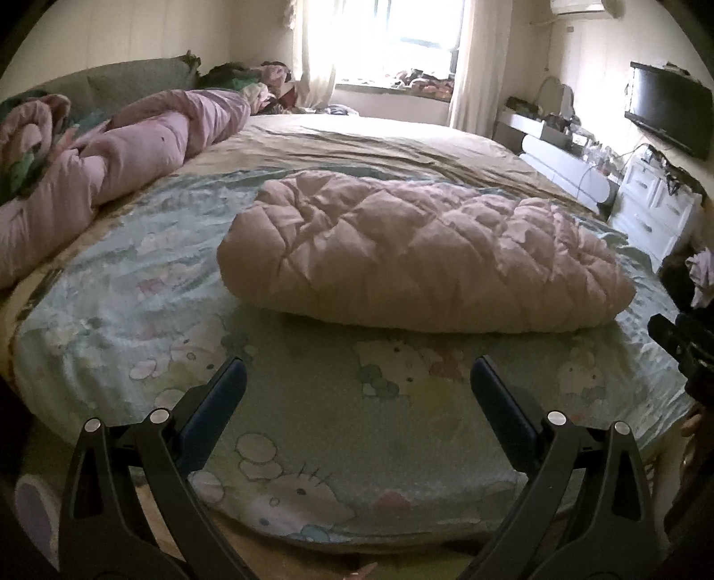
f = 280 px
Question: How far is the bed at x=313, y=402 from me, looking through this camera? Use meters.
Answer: 0.224 m from the camera.

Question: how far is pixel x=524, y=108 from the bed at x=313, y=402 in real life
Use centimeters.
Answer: approx 324.5 cm

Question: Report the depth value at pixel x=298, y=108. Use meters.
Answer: Approximately 2.087 m.

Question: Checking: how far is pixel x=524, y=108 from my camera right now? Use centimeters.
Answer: 205.6 cm from the camera.

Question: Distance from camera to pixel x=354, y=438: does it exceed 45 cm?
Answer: No

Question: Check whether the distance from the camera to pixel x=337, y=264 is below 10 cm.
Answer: No

